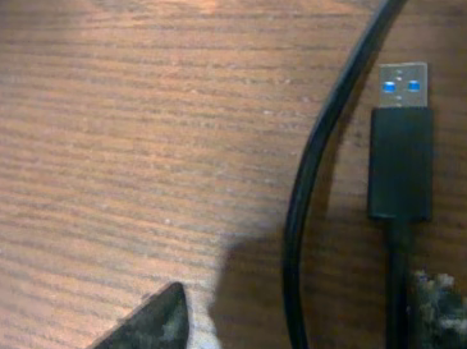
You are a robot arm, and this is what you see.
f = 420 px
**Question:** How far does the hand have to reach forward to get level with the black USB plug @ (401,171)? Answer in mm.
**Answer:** 19 millimetres

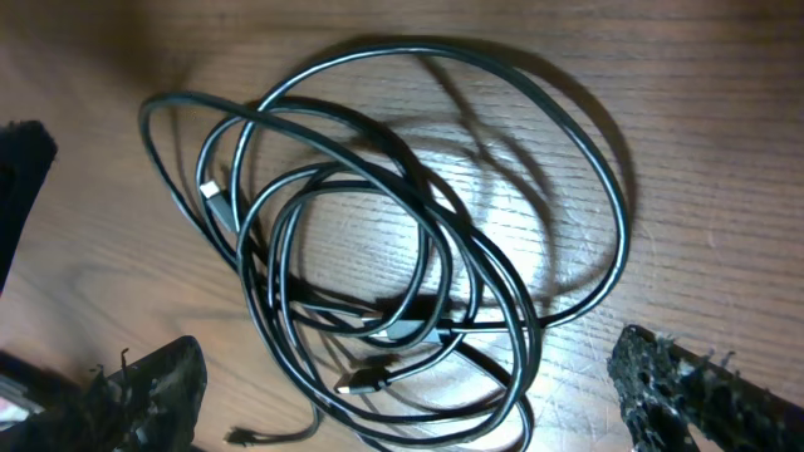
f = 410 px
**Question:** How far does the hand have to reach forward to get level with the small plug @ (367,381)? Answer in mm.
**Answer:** 88 millimetres

